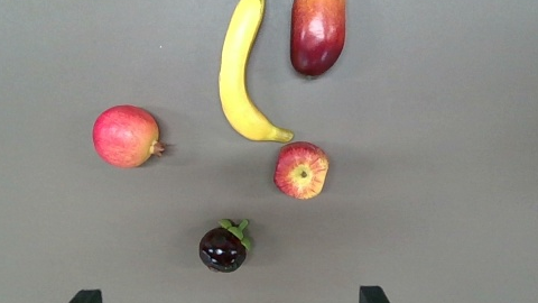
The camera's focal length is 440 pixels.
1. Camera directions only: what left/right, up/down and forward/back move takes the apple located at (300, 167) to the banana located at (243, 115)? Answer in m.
0.068 meters left, 0.062 meters up, 0.020 meters forward
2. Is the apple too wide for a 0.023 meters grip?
Yep
